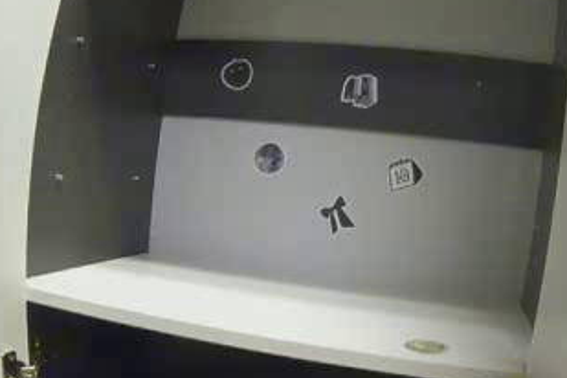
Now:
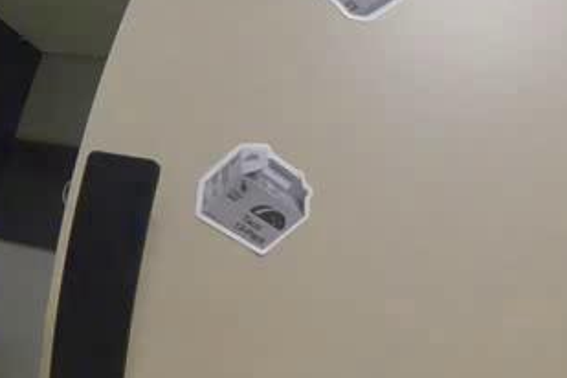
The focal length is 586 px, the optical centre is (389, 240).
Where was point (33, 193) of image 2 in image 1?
[192, 82]
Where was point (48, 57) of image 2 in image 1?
out of view
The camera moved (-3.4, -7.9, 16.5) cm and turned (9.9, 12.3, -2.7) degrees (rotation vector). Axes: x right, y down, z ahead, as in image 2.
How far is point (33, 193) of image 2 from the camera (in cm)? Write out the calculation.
Match in image 1: (192, 82)
Lens distortion: too large to triangulate
Estimated depth ~ 49.7 cm
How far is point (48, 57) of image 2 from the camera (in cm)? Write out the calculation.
Match in image 1: out of view, so can't triangulate
Estimated depth ~ 51.2 cm
